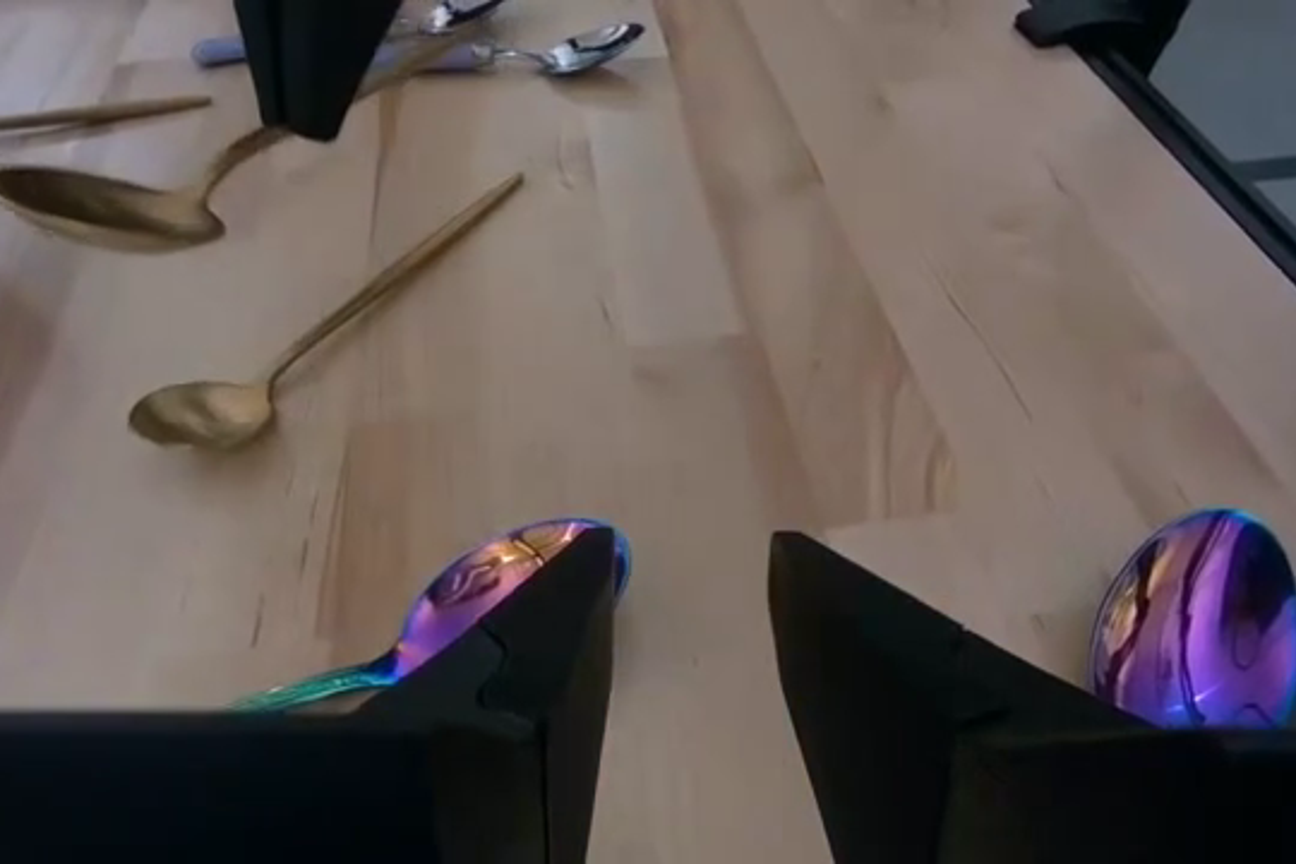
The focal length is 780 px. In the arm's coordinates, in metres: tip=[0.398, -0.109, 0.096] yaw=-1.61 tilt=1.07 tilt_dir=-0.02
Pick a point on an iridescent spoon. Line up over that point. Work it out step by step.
Iridescent spoon: at (1196, 632)
Where the gripper would land: (688, 790)
Offset right in the picture ≈ 0.115 m
Offset up in the picture ≈ 0.025 m
Picture right, in the arm's axes = (cos(yaw), sin(yaw)) = (cos(-1.61), sin(-1.61)) = (-0.039, -0.999)
Picture up, in the arm's axes = (-sin(yaw), cos(yaw)) = (0.999, -0.039)
Move = offset right × picture right + offset up × picture up = 0.115 × (-0.039, -0.999) + 0.025 × (0.999, -0.039) = (0.020, -0.116) m
New position = tip + move = (0.398, -0.109) + (0.020, -0.116) = (0.418, -0.225) m
Length of the move = √(0.020² + (-0.116)²) = 0.118 m
Lined up before the move (within 0.02 m)? 0.118 ≥ 0.02, so no
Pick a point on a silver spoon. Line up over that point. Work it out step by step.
Silver spoon: at (214, 51)
Where the gripper would land: (688, 790)
Offset right in the picture ≈ -0.221 m
Offset up in the picture ≈ 0.338 m
Picture right, in the arm's axes = (cos(yaw), sin(yaw)) = (cos(-1.61), sin(-1.61)) = (-0.039, -0.999)
Picture up, in the arm's axes = (-sin(yaw), cos(yaw)) = (0.999, -0.039)
Move = offset right × picture right + offset up × picture up = -0.221 × (-0.039, -0.999) + 0.338 × (0.999, -0.039) = (0.346, 0.208) m
New position = tip + move = (0.398, -0.109) + (0.346, 0.208) = (0.744, 0.099) m
Length of the move = √(0.346² + 0.208²) = 0.404 m
Lined up before the move (within 0.02 m)? 0.404 ≥ 0.02, so no
